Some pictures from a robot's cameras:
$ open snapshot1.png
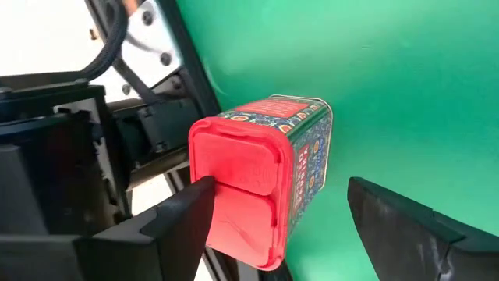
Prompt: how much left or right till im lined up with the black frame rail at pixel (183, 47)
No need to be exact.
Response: The sideways correction needed to align the end effector with the black frame rail at pixel (183, 47) is 0.06 meters to the left.

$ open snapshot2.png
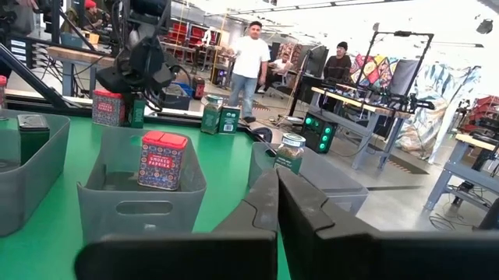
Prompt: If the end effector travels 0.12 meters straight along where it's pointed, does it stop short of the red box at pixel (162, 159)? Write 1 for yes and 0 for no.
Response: 1

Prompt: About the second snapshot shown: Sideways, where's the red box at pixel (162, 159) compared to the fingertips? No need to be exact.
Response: Measured left/right from the fingertips, the red box at pixel (162, 159) sits 0.14 meters to the left.

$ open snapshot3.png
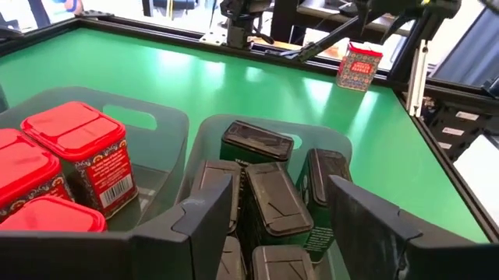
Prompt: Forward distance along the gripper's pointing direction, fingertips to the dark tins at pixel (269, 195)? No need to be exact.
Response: Ignoring sideways offset, the dark tins at pixel (269, 195) are ahead of the fingertips along the approach axis by 0.04 meters.

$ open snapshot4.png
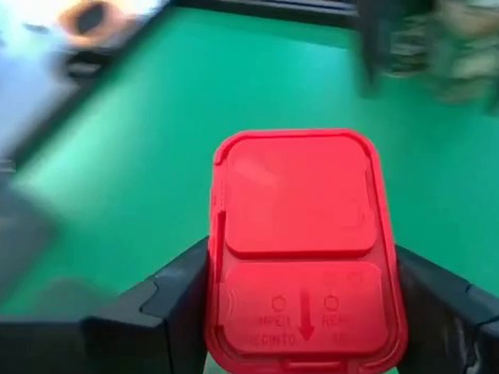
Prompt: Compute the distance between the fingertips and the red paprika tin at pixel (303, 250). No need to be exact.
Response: The gap between the jaw tips and the red paprika tin at pixel (303, 250) is about 0.03 meters.

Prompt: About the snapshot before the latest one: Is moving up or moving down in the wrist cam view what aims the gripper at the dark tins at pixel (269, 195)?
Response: Seen from the hand camera, aiming at the dark tins at pixel (269, 195) calls for a shift down.

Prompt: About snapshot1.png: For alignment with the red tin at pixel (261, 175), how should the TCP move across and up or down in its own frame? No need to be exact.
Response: Pointing the fingers straight at the red tin at pixel (261, 175) calls for a shift of 0.01 meters to the left and 0.01 meters up.

